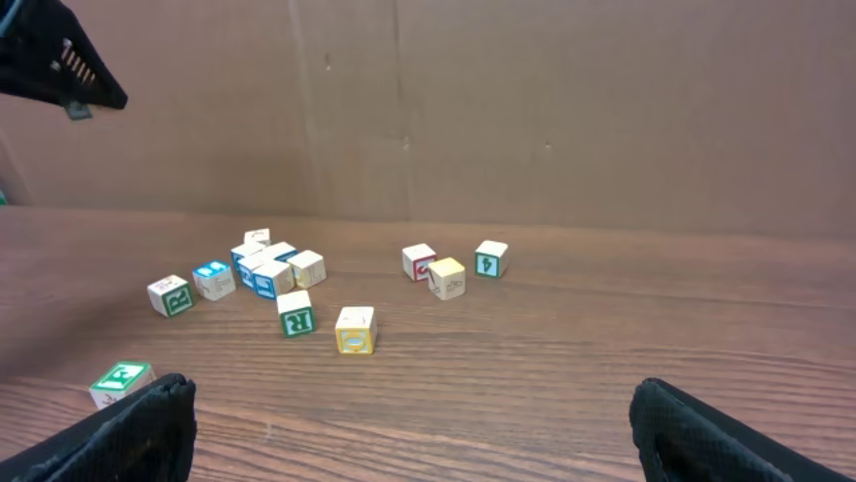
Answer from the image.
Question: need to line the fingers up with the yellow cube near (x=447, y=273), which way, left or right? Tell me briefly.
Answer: Looks like right.

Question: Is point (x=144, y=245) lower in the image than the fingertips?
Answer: No.

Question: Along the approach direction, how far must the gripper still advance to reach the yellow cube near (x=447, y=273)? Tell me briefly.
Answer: Approximately 31.6 centimeters.

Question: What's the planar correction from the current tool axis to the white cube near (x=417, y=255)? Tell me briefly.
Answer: Move the gripper 0.9 centimeters left and 14.5 centimeters down.

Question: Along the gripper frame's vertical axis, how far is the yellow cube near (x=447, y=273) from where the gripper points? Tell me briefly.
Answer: The gripper should go 14.4 centimeters down.

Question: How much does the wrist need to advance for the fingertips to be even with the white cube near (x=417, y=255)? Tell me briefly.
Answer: Looks like 36.0 centimeters.

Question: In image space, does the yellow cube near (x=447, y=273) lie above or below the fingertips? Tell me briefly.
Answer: The yellow cube near (x=447, y=273) appears above the fingertips in the photo.

